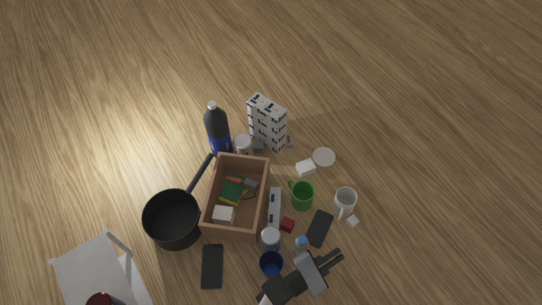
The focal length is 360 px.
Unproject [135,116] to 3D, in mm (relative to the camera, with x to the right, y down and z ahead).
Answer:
(-613, -163, 1638)

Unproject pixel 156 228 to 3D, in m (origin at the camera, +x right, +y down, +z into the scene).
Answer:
(-0.428, 0.283, 1.353)

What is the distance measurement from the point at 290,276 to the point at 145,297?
1.655 ft

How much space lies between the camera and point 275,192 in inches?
54.76

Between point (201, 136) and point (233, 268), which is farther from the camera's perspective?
point (201, 136)

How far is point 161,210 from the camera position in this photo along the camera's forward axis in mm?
1390

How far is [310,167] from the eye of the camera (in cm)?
144.7

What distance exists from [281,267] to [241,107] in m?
0.77

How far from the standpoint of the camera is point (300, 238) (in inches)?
46.55

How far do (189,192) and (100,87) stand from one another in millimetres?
810

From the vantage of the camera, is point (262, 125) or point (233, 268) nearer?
point (233, 268)

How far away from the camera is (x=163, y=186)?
1.45 m

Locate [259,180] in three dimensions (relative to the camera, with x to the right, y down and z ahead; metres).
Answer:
(-0.047, 0.113, 1.455)

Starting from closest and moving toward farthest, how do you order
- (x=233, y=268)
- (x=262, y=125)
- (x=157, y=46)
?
(x=233, y=268), (x=262, y=125), (x=157, y=46)

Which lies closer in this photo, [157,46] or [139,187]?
[139,187]

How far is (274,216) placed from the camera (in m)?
1.34

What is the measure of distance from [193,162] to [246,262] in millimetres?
475

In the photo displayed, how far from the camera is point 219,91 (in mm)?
1710

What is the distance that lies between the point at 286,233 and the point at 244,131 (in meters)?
0.49

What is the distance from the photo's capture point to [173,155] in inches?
60.05

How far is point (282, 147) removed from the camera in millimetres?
1532

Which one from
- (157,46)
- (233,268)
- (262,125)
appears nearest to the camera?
(233,268)

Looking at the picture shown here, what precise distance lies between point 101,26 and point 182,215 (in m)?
1.24
